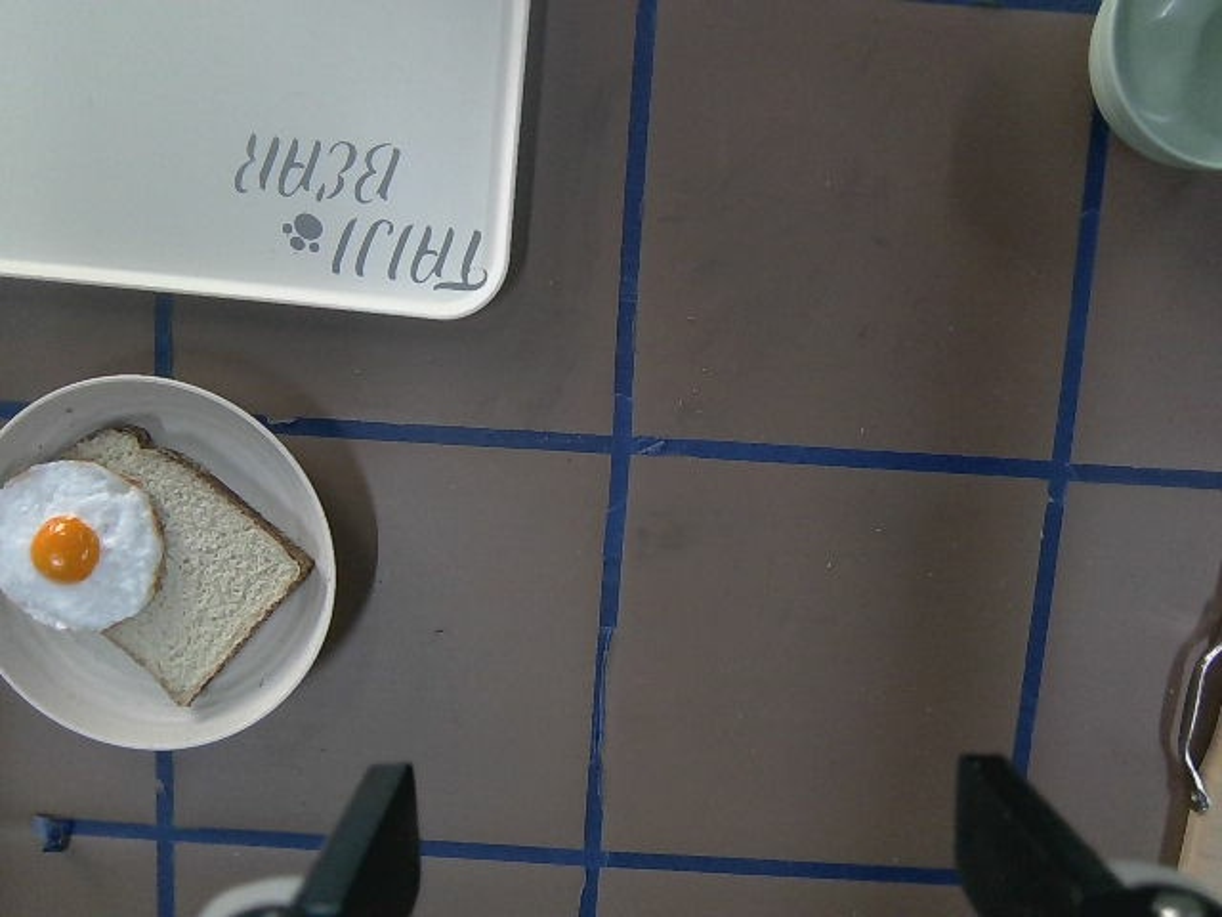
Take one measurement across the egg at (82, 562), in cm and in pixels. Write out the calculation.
Real size ≈ 8.9 cm
Endpoints: (82, 461), (82, 629)
Apparent size = 629 − 461 = 168 px
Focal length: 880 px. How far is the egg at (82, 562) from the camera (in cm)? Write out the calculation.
Distance from the camera = focal length × real size / apparent size = 880 × 8.9 / 168 = 46.6 cm
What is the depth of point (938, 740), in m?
0.497
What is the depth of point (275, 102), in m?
0.451
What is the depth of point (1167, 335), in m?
0.467
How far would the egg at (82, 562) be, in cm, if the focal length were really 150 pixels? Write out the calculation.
Distance from the camera = focal length × real size / apparent size = 150 × 8.9 / 168 = 7.9 cm
